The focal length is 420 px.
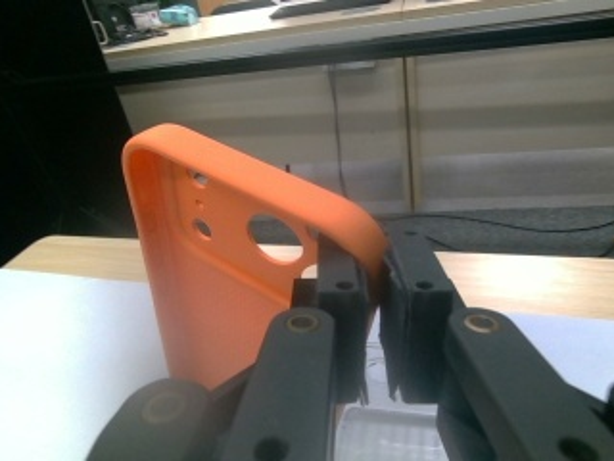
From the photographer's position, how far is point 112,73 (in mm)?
1144

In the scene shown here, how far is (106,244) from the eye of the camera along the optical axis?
1.997ft

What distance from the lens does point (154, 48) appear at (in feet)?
4.542

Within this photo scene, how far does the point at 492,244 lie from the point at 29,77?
156.6 cm

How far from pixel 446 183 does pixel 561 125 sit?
50.6 cm

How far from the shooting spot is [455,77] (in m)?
1.280

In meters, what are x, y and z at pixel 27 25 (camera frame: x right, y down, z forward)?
(-0.775, -0.569, 1.193)

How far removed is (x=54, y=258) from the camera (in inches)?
23.91

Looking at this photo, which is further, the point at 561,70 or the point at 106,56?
the point at 106,56

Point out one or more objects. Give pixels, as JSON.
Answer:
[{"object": "case", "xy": [212, 279]}]

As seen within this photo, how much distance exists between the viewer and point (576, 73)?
117.5 centimetres

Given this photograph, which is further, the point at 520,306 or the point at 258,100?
the point at 258,100

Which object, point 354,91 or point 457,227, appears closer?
point 354,91

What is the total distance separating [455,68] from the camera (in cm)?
126.5

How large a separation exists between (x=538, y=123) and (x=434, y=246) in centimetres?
52.5

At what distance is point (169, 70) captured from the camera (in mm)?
1085

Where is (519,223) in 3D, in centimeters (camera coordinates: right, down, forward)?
(77.8, -2.5, 148.5)

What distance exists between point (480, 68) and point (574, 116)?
33.4 centimetres
